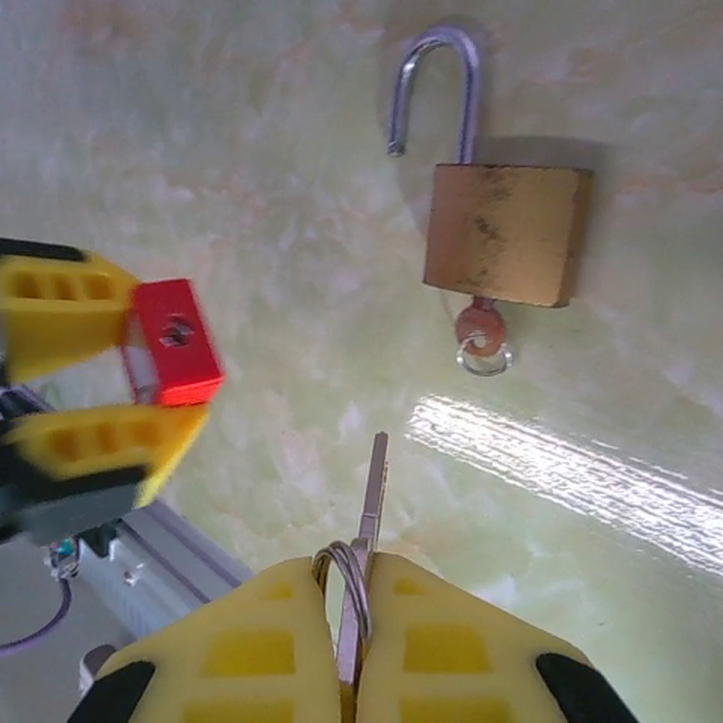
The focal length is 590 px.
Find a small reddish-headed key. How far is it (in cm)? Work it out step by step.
Position in the image: (482, 332)
Opposite edges: (457, 339), (505, 335)
Size in pixels = sqrt((505 - 457)**2 + (339 - 335)**2) = 48 px
Actual size ~ 1.6 cm
Distance from the camera = focal length * actual size / size in pixels = 590 * 1.6 / 48 = 19.7 cm
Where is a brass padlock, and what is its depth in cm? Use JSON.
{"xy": [508, 234], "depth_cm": 17.1}
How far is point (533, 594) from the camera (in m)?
0.203
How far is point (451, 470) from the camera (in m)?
0.219
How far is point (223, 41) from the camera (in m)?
0.268
